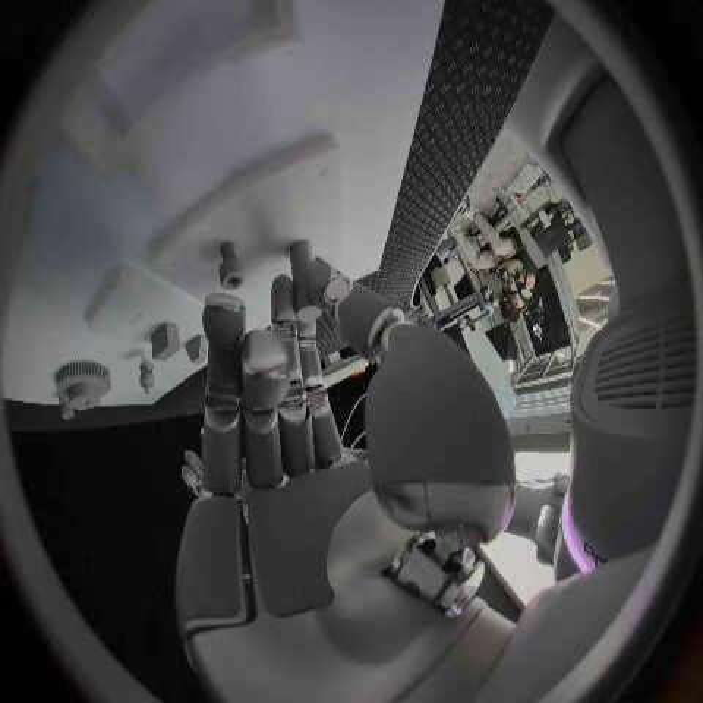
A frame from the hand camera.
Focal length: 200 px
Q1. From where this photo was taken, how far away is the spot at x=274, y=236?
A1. 0.115 m

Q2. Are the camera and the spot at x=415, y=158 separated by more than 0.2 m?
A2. no

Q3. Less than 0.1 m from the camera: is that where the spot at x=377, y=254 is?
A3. no

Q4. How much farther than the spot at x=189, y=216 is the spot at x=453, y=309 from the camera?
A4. 1.042 m

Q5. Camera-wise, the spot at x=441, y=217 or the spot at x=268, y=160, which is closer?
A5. the spot at x=268, y=160

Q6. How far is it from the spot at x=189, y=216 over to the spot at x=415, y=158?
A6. 0.143 m

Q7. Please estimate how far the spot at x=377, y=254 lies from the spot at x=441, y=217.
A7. 0.089 m

